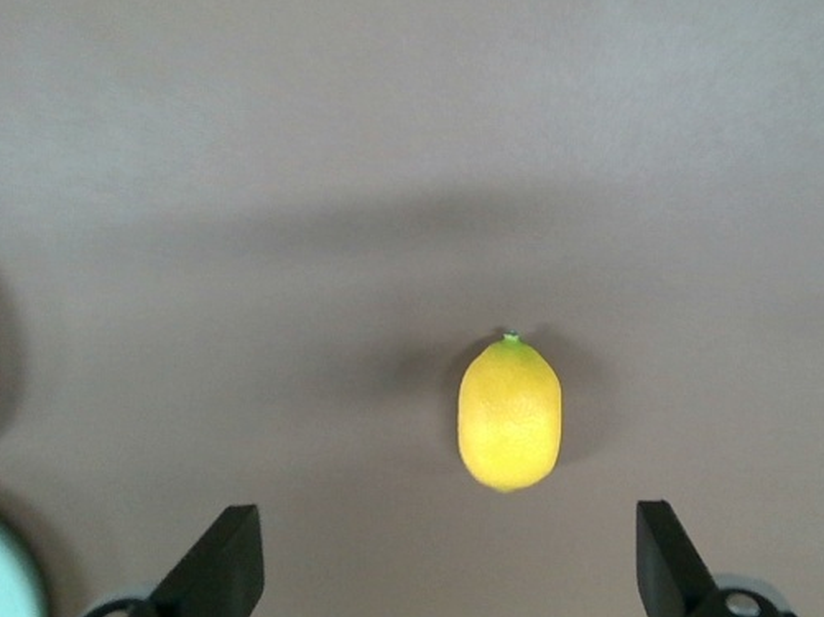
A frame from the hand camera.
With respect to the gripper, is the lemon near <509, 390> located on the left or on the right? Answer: Confirmed: right.
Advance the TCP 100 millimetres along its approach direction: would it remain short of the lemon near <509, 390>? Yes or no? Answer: Yes.
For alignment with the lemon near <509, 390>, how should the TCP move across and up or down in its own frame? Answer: Move 21 millimetres right and 23 millimetres down.
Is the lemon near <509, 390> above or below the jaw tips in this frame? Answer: The lemon near <509, 390> appears above the jaw tips in the frame.
